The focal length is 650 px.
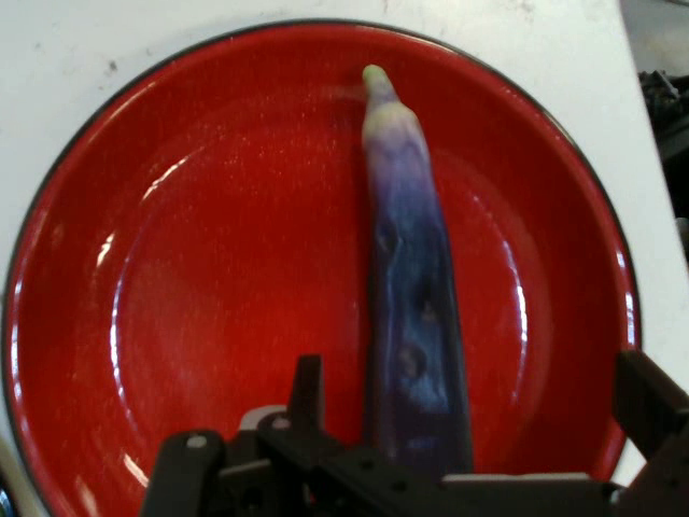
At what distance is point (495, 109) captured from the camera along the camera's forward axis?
10.87 inches

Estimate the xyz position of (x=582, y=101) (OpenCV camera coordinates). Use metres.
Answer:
(0.110, -0.072, 0.303)

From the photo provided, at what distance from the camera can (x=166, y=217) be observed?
0.933ft

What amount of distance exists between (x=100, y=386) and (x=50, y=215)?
7.3 cm

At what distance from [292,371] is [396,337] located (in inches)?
2.06

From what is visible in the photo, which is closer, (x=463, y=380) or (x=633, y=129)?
(x=463, y=380)

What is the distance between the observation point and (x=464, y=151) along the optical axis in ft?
0.953

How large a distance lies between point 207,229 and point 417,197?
93 mm

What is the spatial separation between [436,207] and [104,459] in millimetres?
167

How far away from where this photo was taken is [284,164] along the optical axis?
0.955 ft

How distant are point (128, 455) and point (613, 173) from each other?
9.55 inches

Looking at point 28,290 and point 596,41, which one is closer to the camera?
point 28,290

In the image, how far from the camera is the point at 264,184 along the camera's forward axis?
289mm

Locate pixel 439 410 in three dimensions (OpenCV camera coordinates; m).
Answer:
(0.036, 0.058, 0.246)

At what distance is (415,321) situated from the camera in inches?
9.93

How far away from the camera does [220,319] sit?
0.917 feet

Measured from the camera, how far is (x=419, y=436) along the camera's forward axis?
0.800ft

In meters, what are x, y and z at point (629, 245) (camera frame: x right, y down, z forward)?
(0.127, -0.006, 0.293)

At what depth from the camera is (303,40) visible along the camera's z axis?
26.7 cm

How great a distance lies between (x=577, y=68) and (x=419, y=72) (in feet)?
0.273
